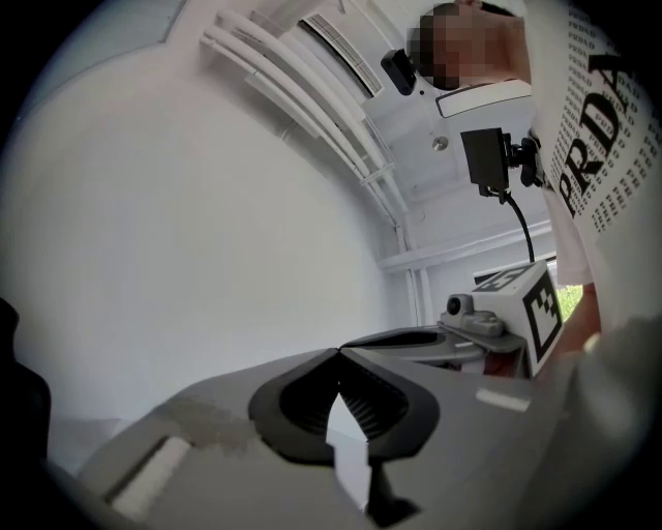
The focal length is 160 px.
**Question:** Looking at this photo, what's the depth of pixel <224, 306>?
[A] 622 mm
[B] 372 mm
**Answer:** A

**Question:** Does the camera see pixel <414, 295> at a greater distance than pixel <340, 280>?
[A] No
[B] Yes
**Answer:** B

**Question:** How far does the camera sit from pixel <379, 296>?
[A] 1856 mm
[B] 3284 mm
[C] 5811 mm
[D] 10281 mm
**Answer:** A

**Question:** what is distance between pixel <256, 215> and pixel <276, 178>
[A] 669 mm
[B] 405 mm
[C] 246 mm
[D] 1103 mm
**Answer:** B

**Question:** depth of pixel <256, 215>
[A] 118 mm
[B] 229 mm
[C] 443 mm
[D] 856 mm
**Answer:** D

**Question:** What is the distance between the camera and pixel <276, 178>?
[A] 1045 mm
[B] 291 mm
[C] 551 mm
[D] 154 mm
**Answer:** A

